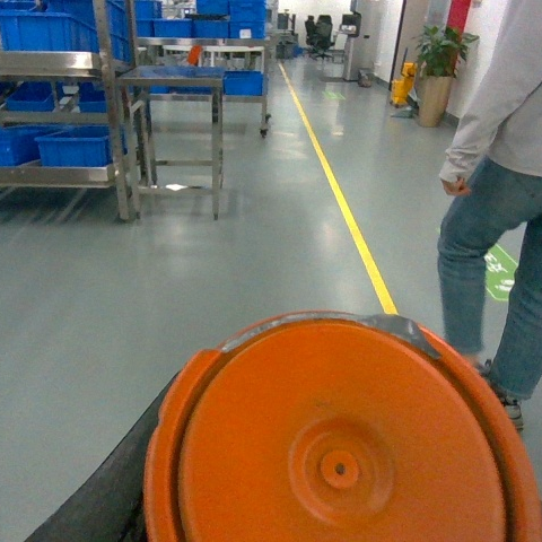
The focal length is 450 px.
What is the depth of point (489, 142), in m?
1.027
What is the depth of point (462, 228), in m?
1.221
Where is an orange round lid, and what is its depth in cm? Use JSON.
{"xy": [325, 429], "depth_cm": 7.3}
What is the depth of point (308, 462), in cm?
7.2
